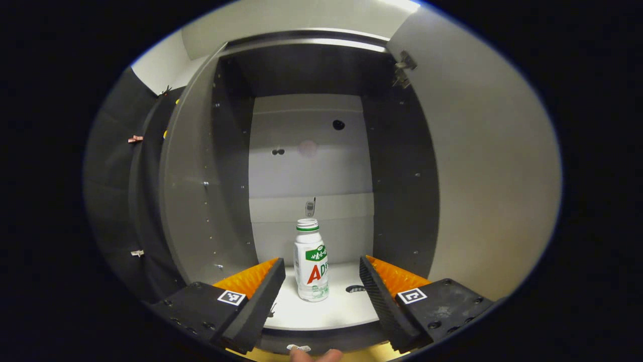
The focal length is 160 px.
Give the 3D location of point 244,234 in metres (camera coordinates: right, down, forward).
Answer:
(-0.194, 0.148, 0.360)

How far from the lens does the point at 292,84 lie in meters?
0.384

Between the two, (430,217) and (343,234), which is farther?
(343,234)

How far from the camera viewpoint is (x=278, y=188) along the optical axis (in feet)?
1.417

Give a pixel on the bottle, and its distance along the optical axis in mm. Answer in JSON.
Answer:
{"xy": [311, 261], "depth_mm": 240}

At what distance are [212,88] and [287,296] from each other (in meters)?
0.496

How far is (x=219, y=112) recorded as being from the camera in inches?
9.27

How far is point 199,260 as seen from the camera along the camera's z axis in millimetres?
157

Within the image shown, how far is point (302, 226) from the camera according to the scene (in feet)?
0.852

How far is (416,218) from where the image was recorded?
9.92 inches

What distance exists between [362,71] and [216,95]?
0.346 m

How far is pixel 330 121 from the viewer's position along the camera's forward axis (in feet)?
1.529

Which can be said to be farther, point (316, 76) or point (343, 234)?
point (343, 234)

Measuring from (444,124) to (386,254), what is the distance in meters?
0.369

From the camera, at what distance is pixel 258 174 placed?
1.412 feet

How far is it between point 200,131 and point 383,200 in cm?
43.0

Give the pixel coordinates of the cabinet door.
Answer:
(495,166)

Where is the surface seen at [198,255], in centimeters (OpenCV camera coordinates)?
(-17.6, 11.7, 15.8)

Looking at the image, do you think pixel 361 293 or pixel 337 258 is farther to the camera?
pixel 337 258
